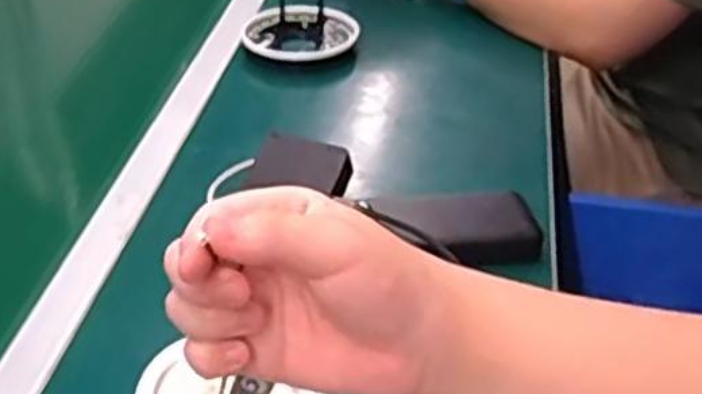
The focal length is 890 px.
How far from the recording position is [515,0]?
1.089 meters

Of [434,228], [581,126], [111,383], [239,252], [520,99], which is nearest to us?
[239,252]

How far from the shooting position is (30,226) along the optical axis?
219.7 cm

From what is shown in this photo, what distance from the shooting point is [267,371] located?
0.403 meters

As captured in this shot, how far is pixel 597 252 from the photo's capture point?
112.5 cm

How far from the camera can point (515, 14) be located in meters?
1.094

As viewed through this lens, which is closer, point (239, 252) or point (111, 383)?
point (239, 252)

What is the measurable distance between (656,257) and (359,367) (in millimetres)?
788

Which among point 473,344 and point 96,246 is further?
point 96,246

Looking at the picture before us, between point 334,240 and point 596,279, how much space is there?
81.7cm

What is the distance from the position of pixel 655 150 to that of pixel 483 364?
2.867ft

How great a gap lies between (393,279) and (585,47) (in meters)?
0.758

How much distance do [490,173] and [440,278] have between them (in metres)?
0.470

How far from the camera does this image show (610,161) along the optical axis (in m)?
1.221

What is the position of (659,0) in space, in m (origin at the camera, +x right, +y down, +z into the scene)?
(0.312, -0.200, 1.010)

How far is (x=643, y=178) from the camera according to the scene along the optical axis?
121.6cm

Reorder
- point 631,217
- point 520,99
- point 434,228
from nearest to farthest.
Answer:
point 434,228
point 520,99
point 631,217

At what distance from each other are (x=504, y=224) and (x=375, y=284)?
376 mm

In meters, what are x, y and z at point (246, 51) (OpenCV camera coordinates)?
(-0.119, -0.163, 1.016)

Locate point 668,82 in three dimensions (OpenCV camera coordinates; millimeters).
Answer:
(383, -136, 1194)

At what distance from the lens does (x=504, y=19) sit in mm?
1104

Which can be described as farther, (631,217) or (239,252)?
(631,217)

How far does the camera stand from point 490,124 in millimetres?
927
